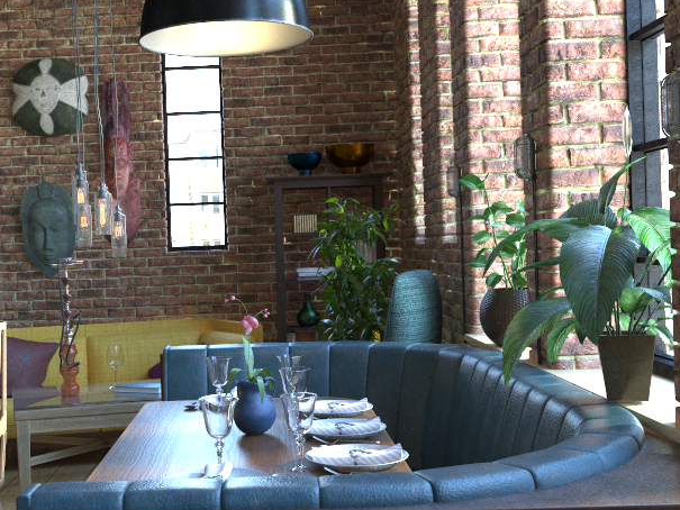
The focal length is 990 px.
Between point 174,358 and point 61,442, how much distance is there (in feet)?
4.71

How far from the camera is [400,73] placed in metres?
6.39

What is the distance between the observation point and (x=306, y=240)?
21.8 ft

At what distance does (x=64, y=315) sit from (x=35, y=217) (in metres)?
1.71

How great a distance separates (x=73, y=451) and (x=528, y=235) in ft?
8.63

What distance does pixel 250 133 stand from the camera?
261 inches

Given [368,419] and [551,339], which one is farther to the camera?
[368,419]

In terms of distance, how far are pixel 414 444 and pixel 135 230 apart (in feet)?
10.8

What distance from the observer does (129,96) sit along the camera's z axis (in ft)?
21.5

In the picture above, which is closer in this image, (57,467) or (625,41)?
(625,41)

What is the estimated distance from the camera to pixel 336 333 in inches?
211

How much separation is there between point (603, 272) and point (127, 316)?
4729 millimetres

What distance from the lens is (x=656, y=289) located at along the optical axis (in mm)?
2408

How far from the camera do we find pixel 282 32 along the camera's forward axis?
10.3 feet

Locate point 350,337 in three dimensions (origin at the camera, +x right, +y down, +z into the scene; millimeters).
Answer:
(52, 453, 5469)

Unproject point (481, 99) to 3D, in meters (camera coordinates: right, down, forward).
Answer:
(0.60, -0.67, 4.38)

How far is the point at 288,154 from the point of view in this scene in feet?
20.8

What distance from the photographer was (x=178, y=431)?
3091 millimetres

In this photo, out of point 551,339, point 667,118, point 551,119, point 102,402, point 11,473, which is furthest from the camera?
point 11,473

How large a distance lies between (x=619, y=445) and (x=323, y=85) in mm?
4901

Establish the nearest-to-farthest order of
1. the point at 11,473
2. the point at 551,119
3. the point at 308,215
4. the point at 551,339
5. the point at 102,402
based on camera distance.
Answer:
the point at 551,339
the point at 551,119
the point at 102,402
the point at 11,473
the point at 308,215

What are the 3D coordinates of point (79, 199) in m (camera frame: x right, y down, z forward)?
(-1.31, -0.28, 4.89)

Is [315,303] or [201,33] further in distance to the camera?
[315,303]
